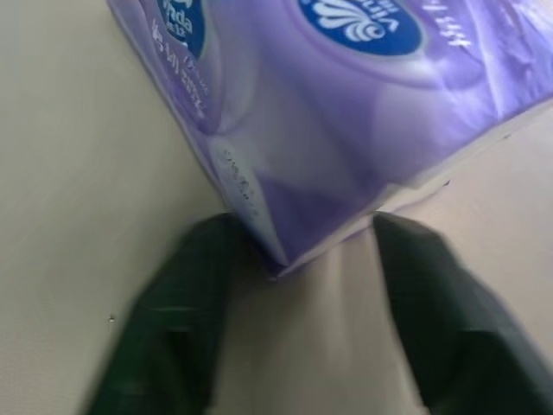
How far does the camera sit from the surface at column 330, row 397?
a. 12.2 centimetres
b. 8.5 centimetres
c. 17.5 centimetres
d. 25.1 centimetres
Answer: b
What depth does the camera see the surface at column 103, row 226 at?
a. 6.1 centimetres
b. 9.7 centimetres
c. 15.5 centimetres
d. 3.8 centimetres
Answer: b
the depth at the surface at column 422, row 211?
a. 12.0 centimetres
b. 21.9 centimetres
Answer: a
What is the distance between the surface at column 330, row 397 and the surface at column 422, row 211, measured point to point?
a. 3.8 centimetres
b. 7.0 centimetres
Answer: b
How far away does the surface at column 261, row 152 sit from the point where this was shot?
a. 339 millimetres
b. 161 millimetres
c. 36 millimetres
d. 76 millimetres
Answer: d
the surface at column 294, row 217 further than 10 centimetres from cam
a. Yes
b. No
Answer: b
